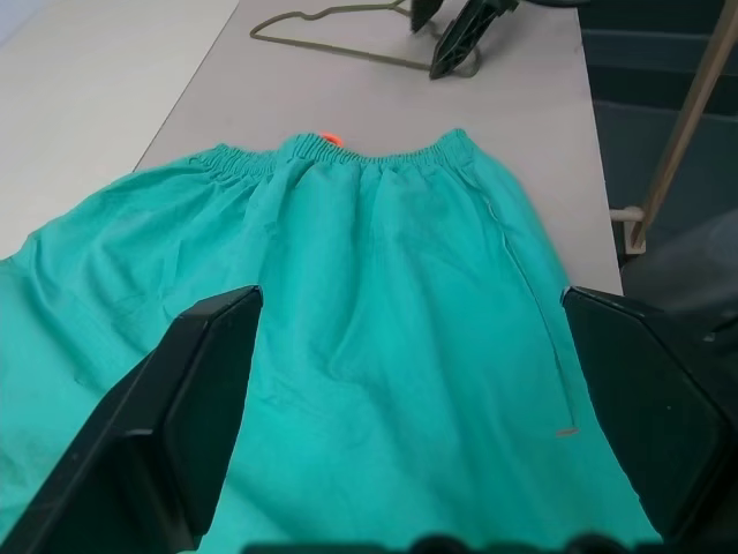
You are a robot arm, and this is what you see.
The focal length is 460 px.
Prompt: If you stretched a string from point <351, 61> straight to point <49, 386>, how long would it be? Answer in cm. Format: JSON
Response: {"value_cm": 35.4}

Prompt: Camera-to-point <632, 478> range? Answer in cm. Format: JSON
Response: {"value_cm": 7.8}

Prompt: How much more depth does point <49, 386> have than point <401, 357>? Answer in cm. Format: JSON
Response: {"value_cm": 3.7}

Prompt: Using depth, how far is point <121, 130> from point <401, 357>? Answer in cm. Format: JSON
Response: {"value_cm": 38.6}

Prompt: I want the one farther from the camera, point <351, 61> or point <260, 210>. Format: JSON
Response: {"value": "point <351, 61>"}

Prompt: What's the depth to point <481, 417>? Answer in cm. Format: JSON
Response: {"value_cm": 20.8}

